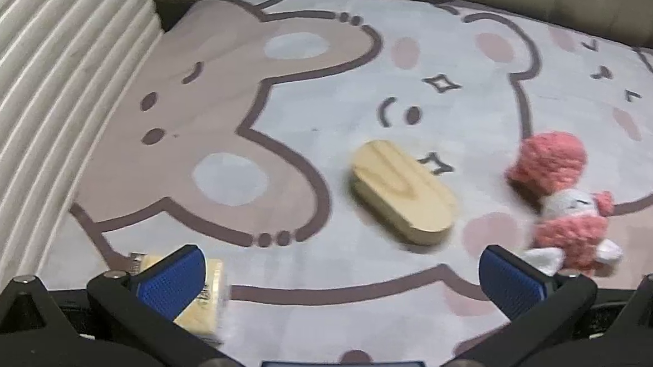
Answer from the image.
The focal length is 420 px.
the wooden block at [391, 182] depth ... 0.30 metres.
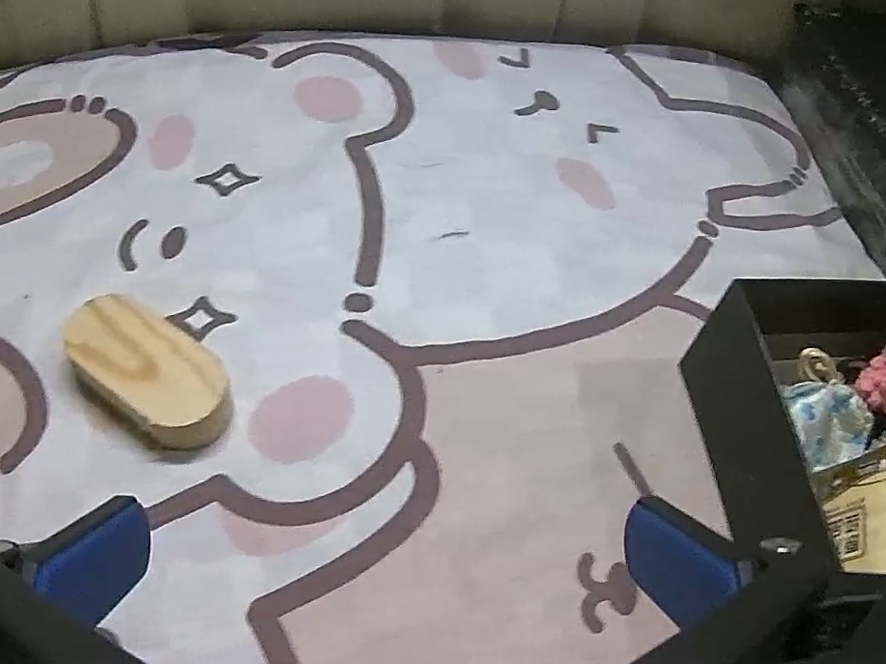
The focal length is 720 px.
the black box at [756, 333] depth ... 0.29 metres.
